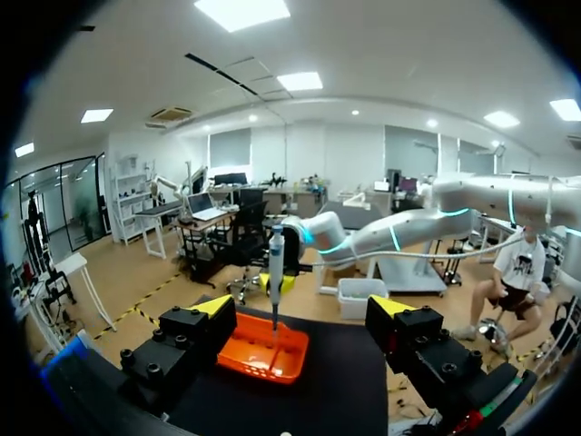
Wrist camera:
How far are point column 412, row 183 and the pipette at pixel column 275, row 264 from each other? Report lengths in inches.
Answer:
Around 197.0 in, point to point.
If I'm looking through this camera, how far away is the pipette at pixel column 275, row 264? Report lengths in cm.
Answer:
The camera is 31.3 cm from the pipette at pixel column 275, row 264.
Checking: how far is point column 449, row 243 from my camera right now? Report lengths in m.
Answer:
Close to 3.059 m.
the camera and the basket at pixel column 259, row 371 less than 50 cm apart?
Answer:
yes
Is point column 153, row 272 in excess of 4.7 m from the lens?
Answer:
no
